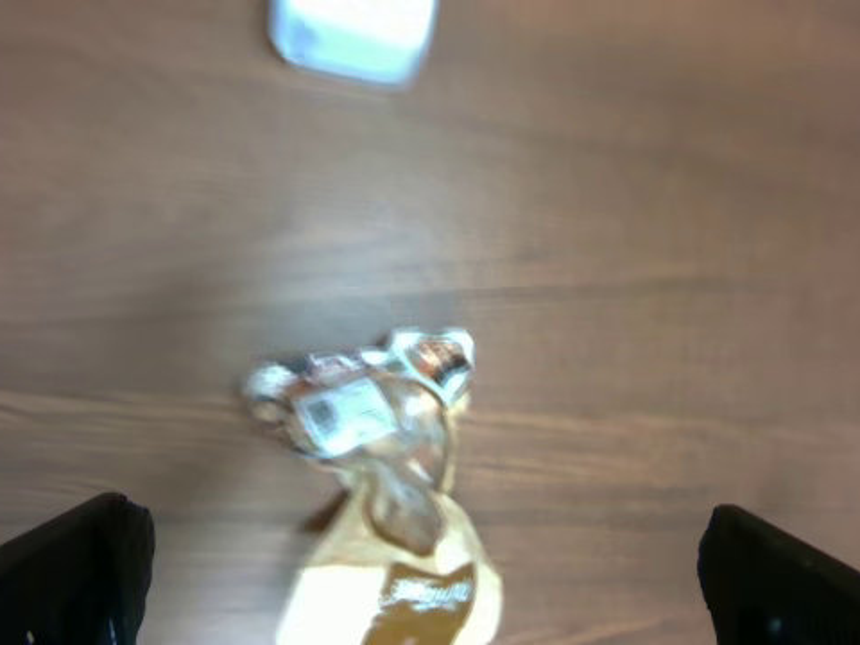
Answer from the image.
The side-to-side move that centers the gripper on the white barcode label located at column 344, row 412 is 4.9 centimeters to the left.
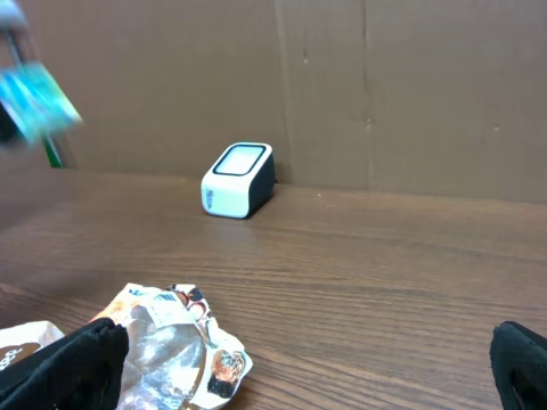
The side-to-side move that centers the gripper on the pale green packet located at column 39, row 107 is 25.4 centimeters to the left.
